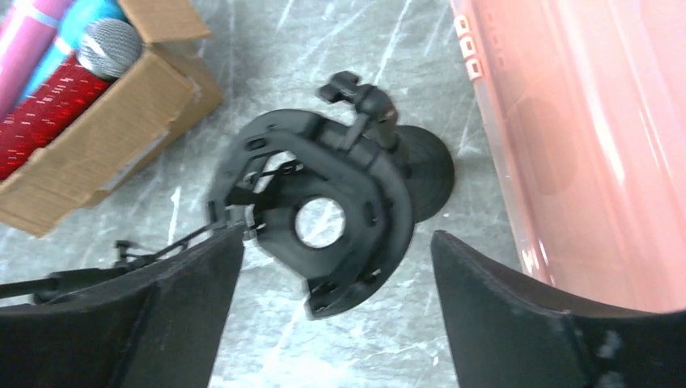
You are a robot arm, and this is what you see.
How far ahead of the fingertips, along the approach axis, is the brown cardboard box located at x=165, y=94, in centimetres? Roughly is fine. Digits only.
22
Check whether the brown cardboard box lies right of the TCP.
Nope.
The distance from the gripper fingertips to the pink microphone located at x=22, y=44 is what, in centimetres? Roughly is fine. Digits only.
40
